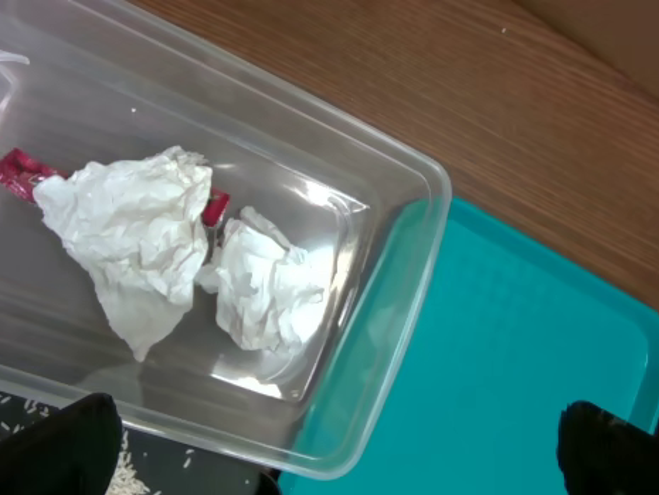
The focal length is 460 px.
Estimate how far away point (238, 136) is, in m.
0.332
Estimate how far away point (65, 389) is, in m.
0.224
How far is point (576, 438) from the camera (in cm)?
8.9
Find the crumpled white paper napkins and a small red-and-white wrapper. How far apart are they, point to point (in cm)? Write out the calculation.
Crumpled white paper napkins: pixel (143, 234), depth ≈ 27.6 cm
Small red-and-white wrapper: pixel (19, 170), depth ≈ 26.3 cm
Difference across the image ≈ 7.6 cm
Depth difference = 27.6 − 26.3 = 1.3 cm
Distance = √(difference across the image² + depth difference²) = √(7.6² + 1.3²) = 7.7 cm
